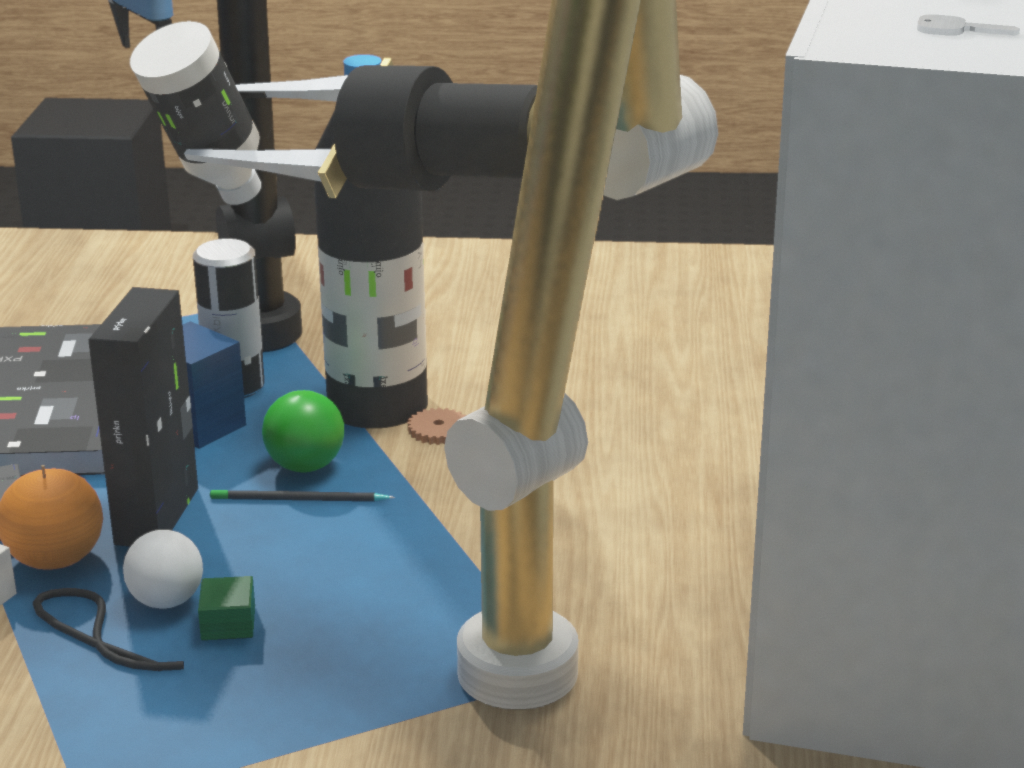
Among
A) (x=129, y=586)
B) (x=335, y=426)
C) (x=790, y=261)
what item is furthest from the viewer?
(x=335, y=426)

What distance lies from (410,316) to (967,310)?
0.62 m

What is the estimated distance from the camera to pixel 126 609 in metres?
1.38

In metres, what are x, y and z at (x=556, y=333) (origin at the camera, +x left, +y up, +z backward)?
(-0.027, 0.030, -1.140)

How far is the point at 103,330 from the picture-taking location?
1.38m

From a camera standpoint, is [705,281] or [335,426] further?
[705,281]

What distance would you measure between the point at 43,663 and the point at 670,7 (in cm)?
63.4

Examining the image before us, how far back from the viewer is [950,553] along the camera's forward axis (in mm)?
1138

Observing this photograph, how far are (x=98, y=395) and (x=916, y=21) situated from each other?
0.65 meters

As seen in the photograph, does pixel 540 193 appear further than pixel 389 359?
No

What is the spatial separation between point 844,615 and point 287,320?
2.373ft

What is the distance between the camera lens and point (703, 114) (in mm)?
1174

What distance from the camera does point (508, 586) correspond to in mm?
1240

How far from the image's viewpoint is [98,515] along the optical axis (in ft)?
4.63

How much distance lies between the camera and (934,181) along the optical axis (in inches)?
40.76

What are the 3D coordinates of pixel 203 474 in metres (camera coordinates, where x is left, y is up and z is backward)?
(0.252, -0.074, -1.547)

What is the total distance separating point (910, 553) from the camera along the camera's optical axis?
3.757ft
